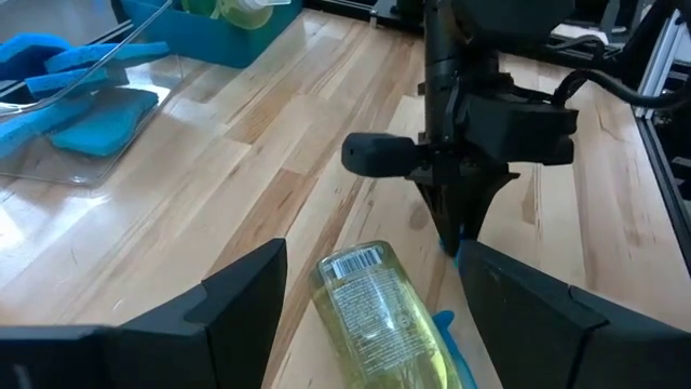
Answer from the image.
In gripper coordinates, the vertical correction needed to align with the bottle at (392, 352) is 9.8 centimetres down.
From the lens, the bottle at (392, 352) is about 20.1 centimetres away.
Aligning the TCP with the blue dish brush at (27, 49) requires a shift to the left.
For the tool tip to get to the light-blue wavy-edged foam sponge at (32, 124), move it 31.9 centimetres to the left, 0.6 centimetres up and 24.4 centimetres forward.
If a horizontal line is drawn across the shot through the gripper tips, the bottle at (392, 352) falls below it.
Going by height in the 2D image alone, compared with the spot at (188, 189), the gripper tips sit lower.
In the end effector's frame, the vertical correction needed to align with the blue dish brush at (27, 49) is 7.5 centimetres up.
